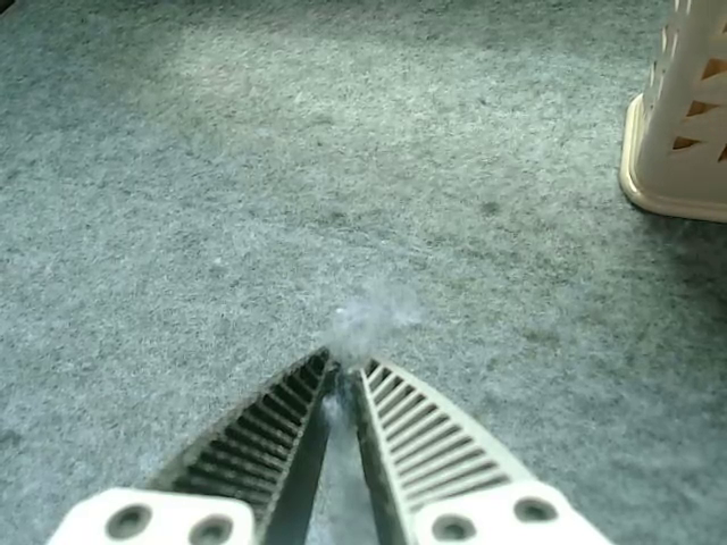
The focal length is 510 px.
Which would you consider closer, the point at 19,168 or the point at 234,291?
the point at 234,291

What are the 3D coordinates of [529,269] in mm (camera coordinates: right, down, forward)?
(66, -1, 204)

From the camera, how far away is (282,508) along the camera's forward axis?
8.6cm

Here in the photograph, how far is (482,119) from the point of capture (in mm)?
252

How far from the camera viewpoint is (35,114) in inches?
12.78

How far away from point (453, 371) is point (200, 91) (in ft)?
0.747

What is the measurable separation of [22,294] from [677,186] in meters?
0.289

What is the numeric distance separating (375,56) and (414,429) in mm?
250

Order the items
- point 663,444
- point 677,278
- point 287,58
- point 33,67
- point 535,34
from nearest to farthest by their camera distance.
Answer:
point 663,444 → point 677,278 → point 535,34 → point 287,58 → point 33,67

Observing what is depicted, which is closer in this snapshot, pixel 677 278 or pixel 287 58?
pixel 677 278

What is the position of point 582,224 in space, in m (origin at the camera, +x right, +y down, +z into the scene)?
(0.090, -0.020, 0.211)

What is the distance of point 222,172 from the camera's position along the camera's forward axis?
26.6cm

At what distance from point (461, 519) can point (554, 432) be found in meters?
0.110

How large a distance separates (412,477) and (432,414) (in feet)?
0.052

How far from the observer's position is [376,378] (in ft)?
0.387

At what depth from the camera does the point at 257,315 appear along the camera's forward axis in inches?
8.48

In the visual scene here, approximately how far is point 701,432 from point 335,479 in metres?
0.117

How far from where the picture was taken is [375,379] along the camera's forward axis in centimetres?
11.7

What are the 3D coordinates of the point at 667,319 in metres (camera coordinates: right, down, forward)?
(0.108, 0.017, 0.183)

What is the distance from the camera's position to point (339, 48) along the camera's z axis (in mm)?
305

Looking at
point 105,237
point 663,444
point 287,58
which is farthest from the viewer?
point 287,58

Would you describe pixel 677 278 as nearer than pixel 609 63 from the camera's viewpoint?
Yes

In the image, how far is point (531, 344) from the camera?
0.615 ft
